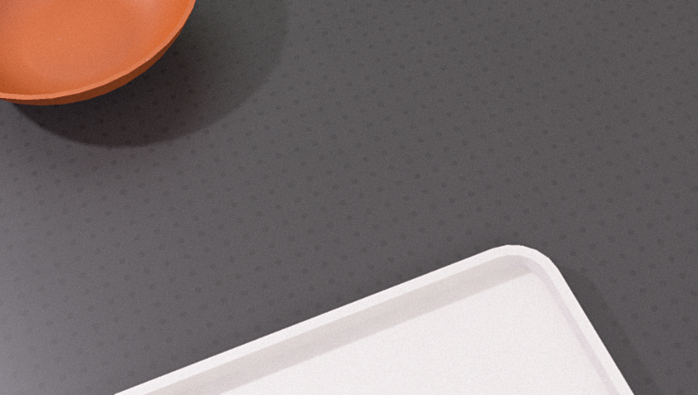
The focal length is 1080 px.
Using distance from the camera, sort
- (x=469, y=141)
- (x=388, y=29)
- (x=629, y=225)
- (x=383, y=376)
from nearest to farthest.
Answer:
(x=383, y=376) → (x=629, y=225) → (x=469, y=141) → (x=388, y=29)

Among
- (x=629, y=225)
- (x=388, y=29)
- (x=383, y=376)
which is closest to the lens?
(x=383, y=376)

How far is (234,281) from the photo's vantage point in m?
0.520

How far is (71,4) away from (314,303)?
24.9 centimetres

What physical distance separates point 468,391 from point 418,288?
52 mm

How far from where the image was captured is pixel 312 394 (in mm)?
481

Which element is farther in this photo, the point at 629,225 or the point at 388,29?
the point at 388,29

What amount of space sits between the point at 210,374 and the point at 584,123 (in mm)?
231

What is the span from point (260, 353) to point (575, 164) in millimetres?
186

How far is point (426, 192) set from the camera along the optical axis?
21.32 inches

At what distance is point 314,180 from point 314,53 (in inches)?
3.40

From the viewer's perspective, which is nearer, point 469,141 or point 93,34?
point 469,141

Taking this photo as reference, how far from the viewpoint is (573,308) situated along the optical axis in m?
0.483

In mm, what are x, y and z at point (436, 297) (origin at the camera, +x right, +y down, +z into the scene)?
(41, 47, 504)

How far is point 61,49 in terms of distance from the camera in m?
0.610

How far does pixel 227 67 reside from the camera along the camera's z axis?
59.9 centimetres

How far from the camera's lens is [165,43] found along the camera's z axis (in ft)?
1.828

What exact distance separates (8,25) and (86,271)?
17.7cm

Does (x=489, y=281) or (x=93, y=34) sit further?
(x=93, y=34)

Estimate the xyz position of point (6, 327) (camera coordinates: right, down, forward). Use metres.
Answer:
(-0.163, 0.062, 0.515)

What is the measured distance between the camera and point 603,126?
0.557 m

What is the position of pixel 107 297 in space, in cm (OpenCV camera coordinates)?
(-11.6, 4.8, 52.0)

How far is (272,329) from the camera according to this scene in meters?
0.504
